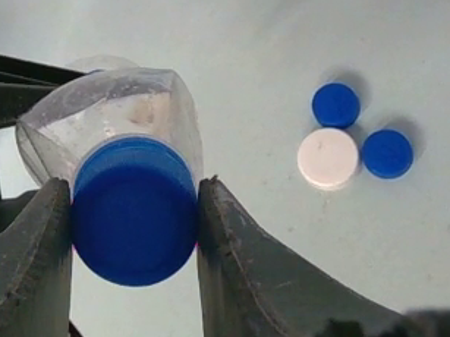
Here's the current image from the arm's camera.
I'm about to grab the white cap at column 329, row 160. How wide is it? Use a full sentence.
The span of the white cap at column 329, row 160 from edge to edge is 38 mm.
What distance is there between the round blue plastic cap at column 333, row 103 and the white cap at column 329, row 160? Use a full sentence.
The distance from the round blue plastic cap at column 333, row 103 to the white cap at column 329, row 160 is 39 mm.
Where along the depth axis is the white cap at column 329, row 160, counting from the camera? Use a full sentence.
The white cap at column 329, row 160 appears at a camera distance of 407 mm.
